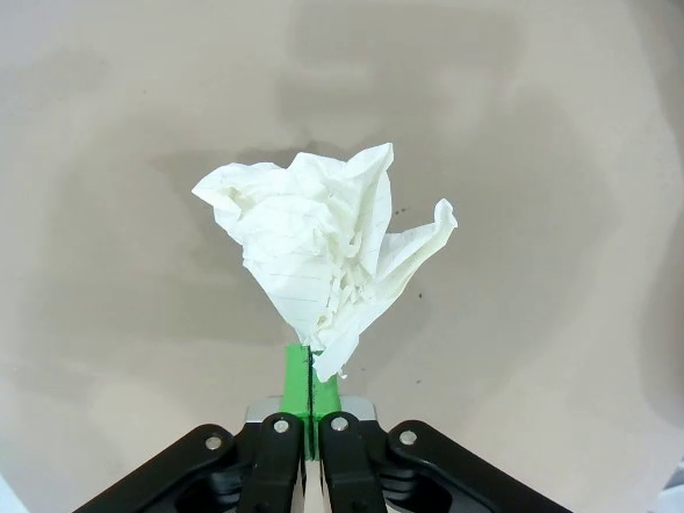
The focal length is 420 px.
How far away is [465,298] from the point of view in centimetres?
17.0

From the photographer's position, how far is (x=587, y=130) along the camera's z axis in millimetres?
140

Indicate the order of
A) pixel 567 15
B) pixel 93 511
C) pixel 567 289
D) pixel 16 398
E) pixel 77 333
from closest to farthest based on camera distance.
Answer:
pixel 93 511 → pixel 567 15 → pixel 567 289 → pixel 77 333 → pixel 16 398

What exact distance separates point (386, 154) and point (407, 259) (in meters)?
0.033

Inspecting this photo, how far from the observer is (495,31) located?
130 mm

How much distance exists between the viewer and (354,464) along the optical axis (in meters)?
0.087

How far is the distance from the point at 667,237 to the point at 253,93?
0.613ft

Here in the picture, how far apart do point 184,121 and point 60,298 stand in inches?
4.61

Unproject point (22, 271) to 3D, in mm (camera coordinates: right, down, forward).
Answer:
(-171, 6, 180)

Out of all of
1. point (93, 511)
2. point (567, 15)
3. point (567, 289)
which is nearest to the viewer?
point (93, 511)

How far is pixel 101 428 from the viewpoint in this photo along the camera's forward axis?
21.9cm

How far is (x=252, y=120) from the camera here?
148 millimetres

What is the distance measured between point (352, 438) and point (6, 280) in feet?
0.697

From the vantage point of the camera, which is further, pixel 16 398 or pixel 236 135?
pixel 16 398

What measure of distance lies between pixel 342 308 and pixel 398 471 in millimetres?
53

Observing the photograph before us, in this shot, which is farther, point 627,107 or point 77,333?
point 77,333

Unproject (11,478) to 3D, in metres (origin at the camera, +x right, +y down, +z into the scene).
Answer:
(-0.318, 0.207, 0.270)

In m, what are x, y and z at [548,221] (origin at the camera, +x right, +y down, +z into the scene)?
(0.082, -0.015, 0.155)

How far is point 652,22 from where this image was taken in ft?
0.389

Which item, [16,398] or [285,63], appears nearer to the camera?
[285,63]

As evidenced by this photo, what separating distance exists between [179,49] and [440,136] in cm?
10.3

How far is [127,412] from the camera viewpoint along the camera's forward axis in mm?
210

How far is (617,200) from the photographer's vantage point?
0.149 metres
